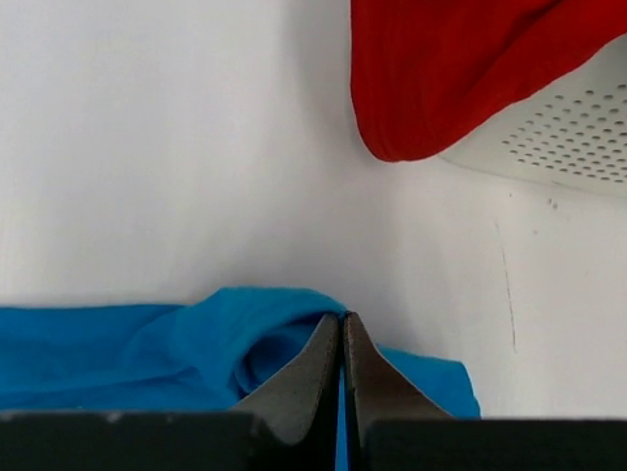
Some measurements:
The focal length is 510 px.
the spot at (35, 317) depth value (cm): 32.0
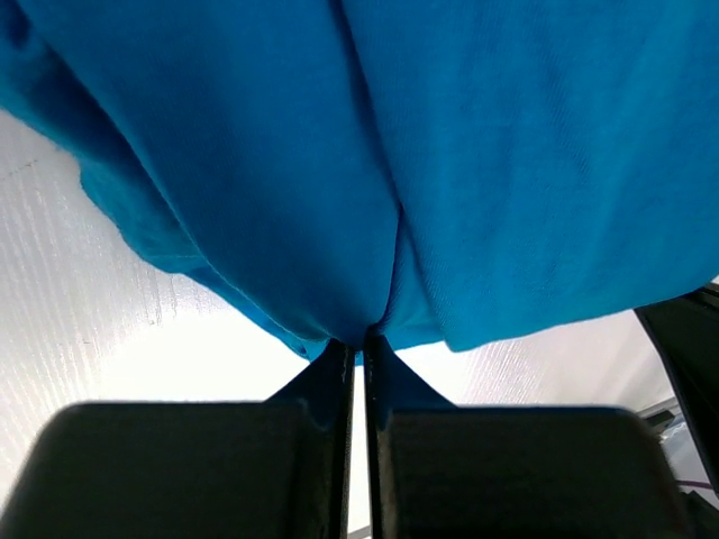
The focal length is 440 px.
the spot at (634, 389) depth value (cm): 40.0
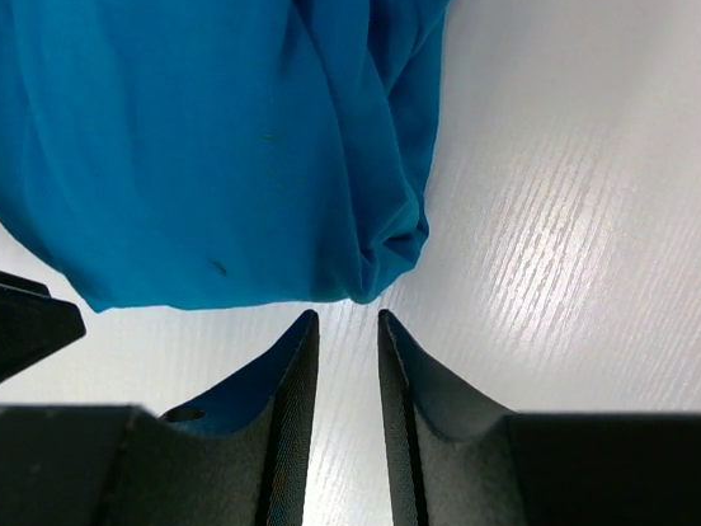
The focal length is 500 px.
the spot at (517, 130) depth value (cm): 18.7
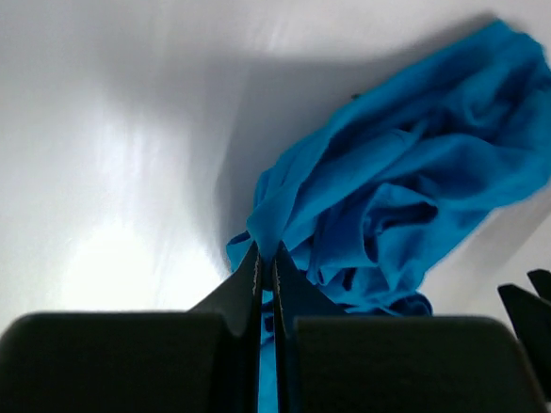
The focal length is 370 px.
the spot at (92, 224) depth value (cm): 17.5
